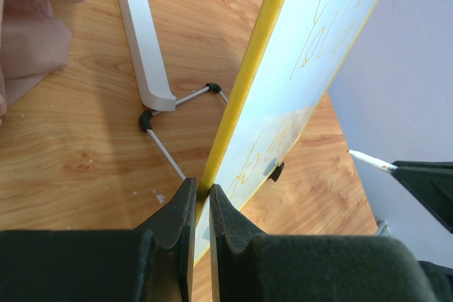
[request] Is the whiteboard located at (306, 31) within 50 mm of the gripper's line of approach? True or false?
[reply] False.
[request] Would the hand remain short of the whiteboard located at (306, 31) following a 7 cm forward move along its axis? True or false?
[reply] False.
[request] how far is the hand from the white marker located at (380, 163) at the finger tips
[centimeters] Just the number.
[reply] 25.2
